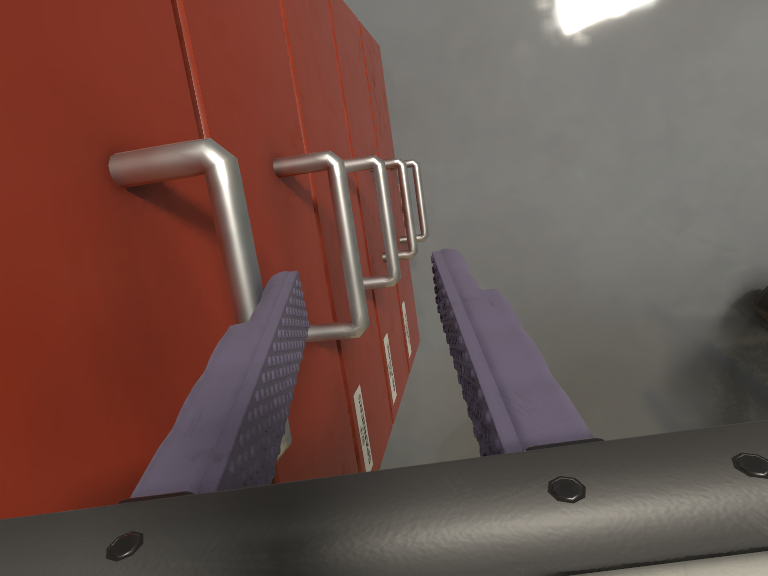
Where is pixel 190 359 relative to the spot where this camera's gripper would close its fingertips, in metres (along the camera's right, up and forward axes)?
(-0.074, -0.029, 0.011)

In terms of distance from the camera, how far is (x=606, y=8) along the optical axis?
824mm

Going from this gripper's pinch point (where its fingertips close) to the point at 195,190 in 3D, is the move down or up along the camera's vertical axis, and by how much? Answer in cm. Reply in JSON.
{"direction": "up", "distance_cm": 4.4}

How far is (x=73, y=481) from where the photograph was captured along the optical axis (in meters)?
0.154

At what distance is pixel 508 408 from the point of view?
10.4cm

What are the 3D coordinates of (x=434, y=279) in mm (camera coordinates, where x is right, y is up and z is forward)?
(19, 3, 198)

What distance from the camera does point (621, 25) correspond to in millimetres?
826

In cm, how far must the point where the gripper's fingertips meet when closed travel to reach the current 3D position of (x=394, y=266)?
28.6

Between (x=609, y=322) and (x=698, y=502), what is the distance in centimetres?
93.5

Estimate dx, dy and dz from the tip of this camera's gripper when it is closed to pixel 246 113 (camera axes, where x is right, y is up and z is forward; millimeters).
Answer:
(-72, 99, 92)

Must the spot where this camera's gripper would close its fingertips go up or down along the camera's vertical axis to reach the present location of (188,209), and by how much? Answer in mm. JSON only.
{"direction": "up", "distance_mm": 34}

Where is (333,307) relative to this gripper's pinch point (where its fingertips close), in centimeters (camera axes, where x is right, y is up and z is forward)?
(-3.5, -1.5, 22.1)

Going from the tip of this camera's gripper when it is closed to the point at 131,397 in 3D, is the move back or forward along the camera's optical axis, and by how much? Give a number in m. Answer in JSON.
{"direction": "back", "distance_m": 0.026}

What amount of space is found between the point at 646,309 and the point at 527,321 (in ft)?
0.651

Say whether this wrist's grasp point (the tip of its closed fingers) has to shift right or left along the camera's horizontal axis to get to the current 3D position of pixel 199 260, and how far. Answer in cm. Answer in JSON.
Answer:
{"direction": "left", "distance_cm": 7.5}

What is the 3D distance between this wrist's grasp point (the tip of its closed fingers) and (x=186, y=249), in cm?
8.1

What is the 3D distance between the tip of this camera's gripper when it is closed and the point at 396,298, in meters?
0.511

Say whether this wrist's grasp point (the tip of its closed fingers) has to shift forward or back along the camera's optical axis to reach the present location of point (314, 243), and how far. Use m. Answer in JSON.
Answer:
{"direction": "forward", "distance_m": 0.188}

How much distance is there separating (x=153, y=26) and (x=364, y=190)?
1.242 feet

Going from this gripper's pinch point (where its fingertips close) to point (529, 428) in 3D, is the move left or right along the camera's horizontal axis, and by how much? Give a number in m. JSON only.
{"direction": "right", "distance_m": 0.032}
